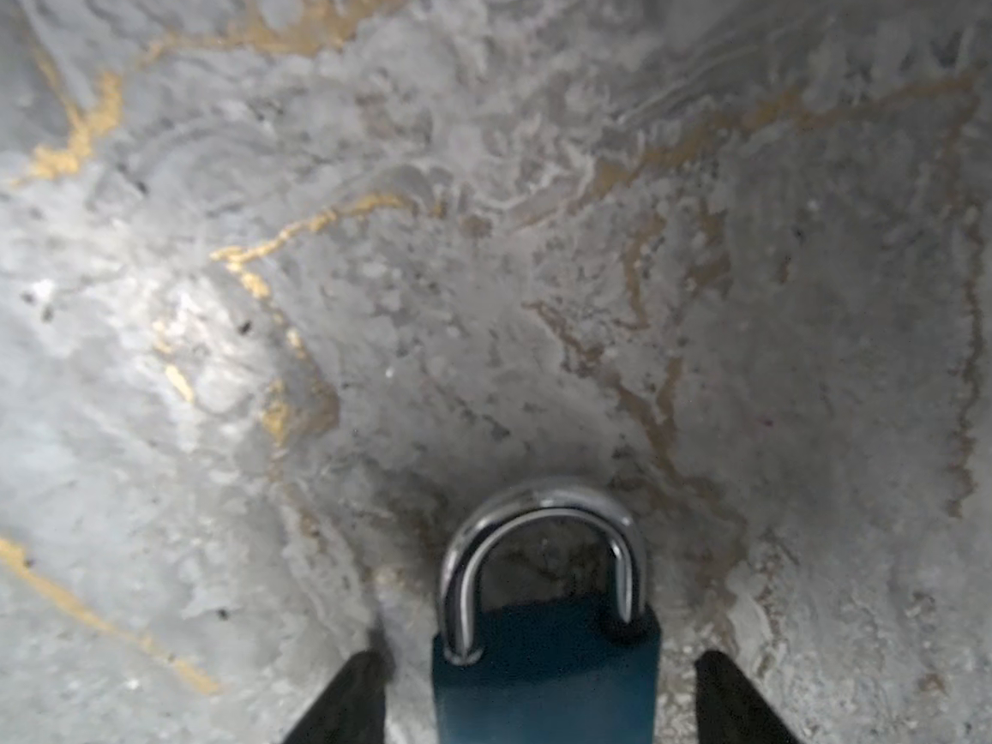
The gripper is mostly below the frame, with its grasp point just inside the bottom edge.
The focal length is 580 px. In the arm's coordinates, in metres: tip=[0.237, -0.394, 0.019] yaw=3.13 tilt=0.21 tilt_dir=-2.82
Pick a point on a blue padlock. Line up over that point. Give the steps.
Blue padlock: at (541, 735)
Spot straight below the gripper: (538, 693)
Error right in the image ≈ -0.001 m
Error up in the image ≈ 0.000 m
Image right, in the arm's axes = (cos(yaw), sin(yaw)) = (cos(3.13), sin(3.13)) = (-1.000, 0.012)
Image up, in the arm's axes = (-sin(yaw), cos(yaw)) = (-0.012, -1.000)
Move = error right × image right + error up × image up = -0.001 × (-1.000, 0.012) + 0.000 × (-0.012, -1.000) = (0.001, 0.000) m
Goal = tip + move = (0.237, -0.394) + (0.001, 0.000) = (0.238, -0.394) m
Length of the move = √(0.001² + 0.000²) = 0.001 m
Lined up to begin with (within 0.02 m)? 0.001 < 0.02, so yes
